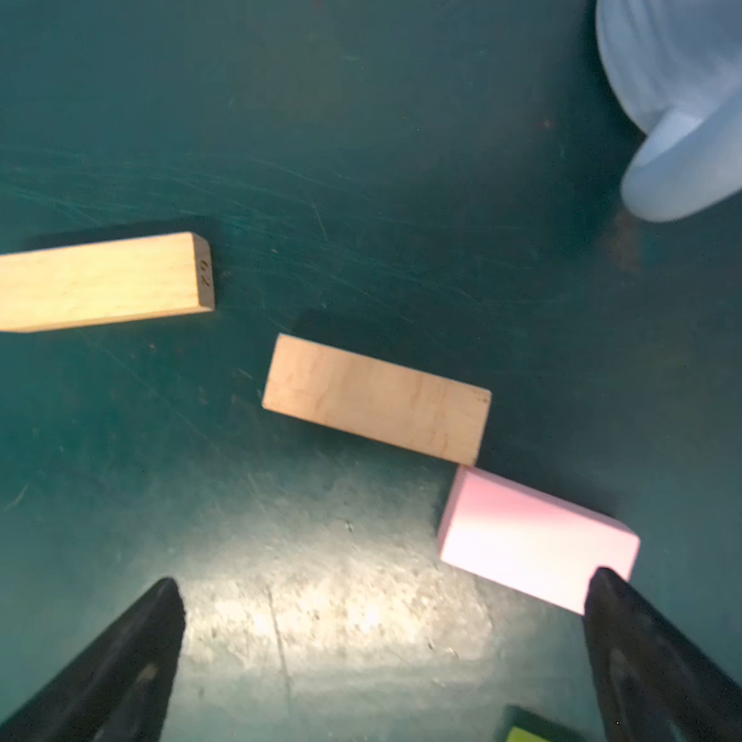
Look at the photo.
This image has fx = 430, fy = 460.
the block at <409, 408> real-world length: 7.4 centimeters.
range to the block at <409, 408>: 14.6 centimeters.
